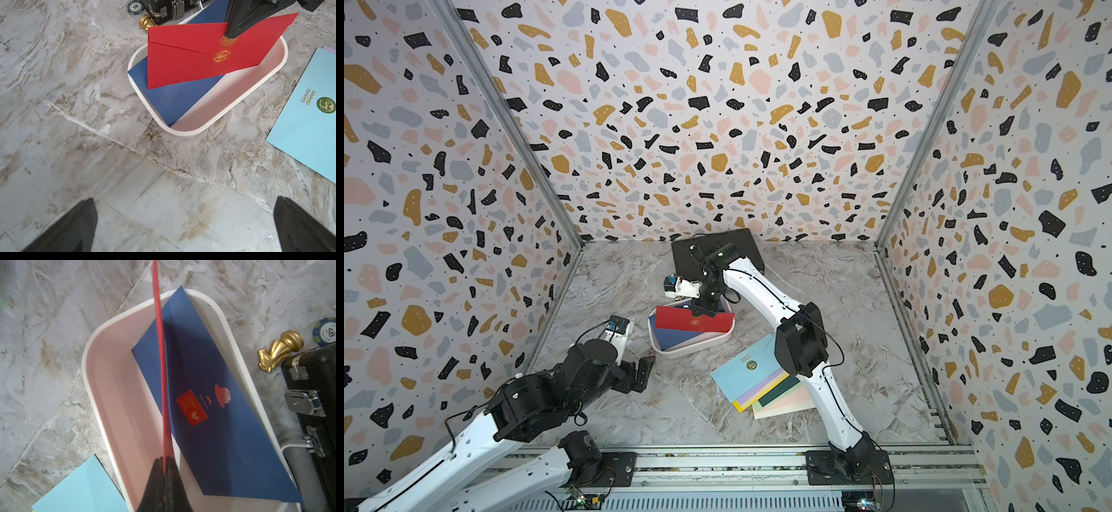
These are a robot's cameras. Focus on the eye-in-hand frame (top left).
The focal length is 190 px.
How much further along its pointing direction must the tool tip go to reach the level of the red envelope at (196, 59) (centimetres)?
19.1 cm

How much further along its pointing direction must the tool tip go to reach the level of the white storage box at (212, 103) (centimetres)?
23.0 cm

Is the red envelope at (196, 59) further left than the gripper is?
no

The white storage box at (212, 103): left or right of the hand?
right

